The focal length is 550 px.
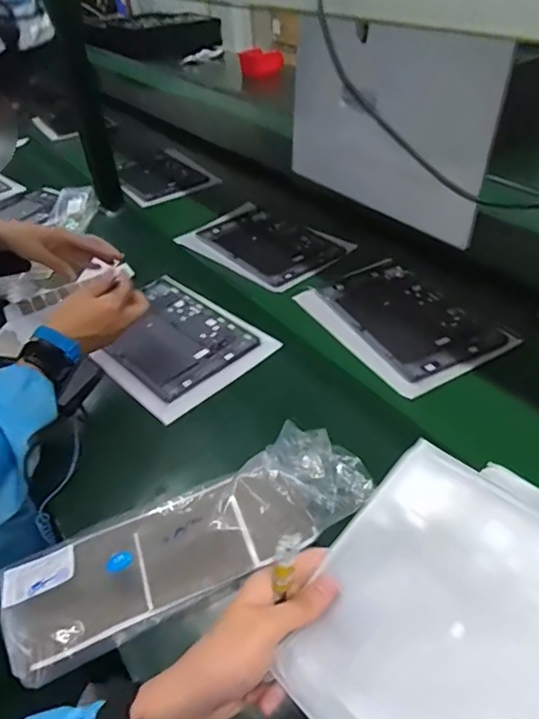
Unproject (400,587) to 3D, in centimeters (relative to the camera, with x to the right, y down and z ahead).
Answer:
(8.4, 14.6, 35.4)

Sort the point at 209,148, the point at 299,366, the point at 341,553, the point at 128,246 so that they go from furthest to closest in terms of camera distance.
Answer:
1. the point at 209,148
2. the point at 128,246
3. the point at 299,366
4. the point at 341,553

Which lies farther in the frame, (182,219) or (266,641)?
(182,219)

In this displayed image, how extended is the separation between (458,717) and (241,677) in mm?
128

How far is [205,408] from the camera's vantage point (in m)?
0.71

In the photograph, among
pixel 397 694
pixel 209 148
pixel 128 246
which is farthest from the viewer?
pixel 209 148

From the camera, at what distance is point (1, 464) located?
58.4 centimetres

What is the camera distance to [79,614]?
1.676ft

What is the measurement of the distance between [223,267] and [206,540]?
1.875ft

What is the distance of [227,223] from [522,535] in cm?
86.0

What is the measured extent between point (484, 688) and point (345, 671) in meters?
0.08

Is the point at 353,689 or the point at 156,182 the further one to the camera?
the point at 156,182

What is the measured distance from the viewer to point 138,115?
140.9cm

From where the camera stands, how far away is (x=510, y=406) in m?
0.71

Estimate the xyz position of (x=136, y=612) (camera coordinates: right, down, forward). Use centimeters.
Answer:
(-12.3, 23.4, 50.9)

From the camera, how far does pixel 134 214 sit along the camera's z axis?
1166mm

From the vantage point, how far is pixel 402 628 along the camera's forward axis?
34.4cm

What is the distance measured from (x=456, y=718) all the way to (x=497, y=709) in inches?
0.94

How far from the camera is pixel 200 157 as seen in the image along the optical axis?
1678 millimetres

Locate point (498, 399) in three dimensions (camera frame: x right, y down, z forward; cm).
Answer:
(29.7, 5.2, 71.2)

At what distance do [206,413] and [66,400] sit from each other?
171mm

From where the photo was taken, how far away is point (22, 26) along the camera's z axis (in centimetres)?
64.5

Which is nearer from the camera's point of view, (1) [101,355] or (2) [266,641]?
(2) [266,641]
